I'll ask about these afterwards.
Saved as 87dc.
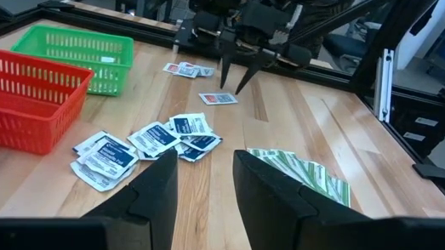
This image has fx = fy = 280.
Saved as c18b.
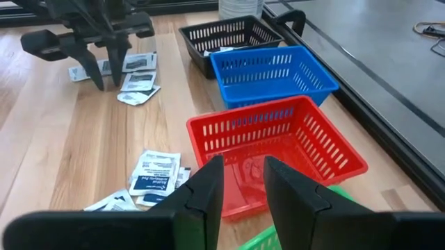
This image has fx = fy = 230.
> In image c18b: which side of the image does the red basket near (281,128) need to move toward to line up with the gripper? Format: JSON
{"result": "left"}
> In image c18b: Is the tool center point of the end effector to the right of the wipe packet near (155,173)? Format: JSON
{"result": true}
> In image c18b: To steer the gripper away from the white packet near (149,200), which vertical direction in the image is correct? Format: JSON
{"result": "up"}
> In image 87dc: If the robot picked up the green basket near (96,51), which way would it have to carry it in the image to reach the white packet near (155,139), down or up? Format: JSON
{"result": "down"}
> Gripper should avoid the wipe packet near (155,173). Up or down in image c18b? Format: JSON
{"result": "up"}
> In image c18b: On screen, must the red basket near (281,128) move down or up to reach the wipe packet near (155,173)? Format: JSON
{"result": "down"}
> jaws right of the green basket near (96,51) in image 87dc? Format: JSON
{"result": true}
